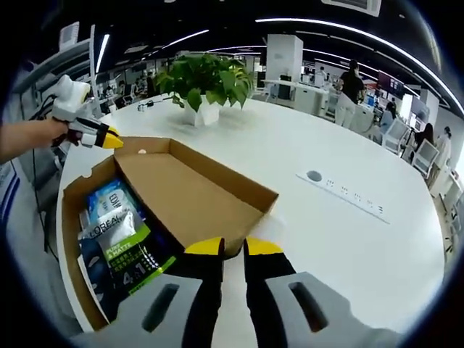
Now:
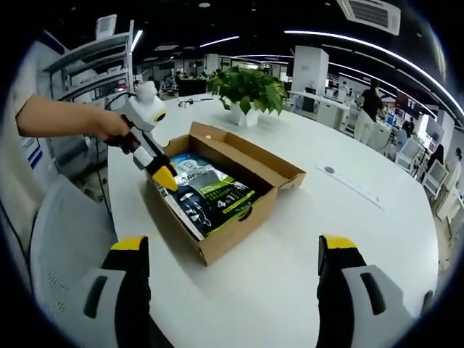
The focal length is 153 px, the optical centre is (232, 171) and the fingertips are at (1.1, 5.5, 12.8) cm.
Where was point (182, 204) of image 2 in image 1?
[89, 272]
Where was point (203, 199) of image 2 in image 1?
[107, 270]
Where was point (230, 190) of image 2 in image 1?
[141, 253]
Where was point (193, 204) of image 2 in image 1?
[97, 276]
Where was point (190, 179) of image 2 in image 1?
[102, 230]
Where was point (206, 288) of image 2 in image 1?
out of view
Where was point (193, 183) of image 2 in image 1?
[103, 238]
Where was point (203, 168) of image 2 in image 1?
[121, 208]
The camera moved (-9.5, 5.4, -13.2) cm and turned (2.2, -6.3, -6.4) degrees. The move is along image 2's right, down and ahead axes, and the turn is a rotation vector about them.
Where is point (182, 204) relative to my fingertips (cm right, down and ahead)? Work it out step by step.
Same point in image 1: (89, 272)
Lens distortion: too large to triangulate
Depth ≈ 23.8 cm
Right of the camera ≈ -8.3 cm
Down from the camera ≈ 5.4 cm
Offset = (right, down, depth) − fingertips = (-8.3, 5.4, 23.8) − (1.1, 5.5, 12.8) = (-9.4, -0.1, 11.0) cm
Would the fingertips close on that exact spot? no
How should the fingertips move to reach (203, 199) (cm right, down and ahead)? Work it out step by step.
Same point in image 1: (107, 270)
Lens distortion: too large to triangulate
Depth ≈ 24.6 cm
Right of the camera ≈ -4.9 cm
Down from the camera ≈ 4.7 cm
Offset = (right, down, depth) − fingertips = (-4.9, 4.7, 24.6) − (1.1, 5.5, 12.8) = (-6.0, -0.8, 11.8) cm
Would the fingertips close on that exact spot? no
